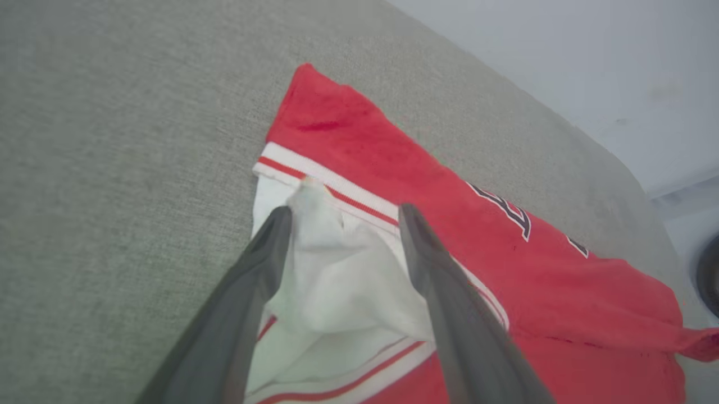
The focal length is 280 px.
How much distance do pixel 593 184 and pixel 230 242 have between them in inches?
17.32

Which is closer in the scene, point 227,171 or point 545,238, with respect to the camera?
point 227,171

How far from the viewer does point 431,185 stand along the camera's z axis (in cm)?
19.7

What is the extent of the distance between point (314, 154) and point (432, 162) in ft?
0.28

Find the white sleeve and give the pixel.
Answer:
(336, 269)

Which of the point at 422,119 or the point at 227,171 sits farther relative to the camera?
the point at 422,119

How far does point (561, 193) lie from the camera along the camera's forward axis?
30.2cm

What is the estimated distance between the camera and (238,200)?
0.469ft

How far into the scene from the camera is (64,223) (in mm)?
108

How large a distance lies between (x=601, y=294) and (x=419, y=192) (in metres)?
0.20

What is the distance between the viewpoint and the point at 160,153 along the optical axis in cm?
13.5

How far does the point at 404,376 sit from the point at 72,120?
0.20 m

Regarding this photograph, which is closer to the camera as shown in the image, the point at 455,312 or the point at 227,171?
the point at 455,312

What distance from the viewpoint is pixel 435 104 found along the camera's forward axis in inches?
10.50

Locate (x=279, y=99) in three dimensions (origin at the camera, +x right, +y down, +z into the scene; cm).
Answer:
(-5.2, -6.1, 18.2)

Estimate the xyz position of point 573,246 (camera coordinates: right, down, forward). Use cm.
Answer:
(19.9, 5.1, 25.2)

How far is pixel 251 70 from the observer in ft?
0.60

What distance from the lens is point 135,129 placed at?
5.27 inches
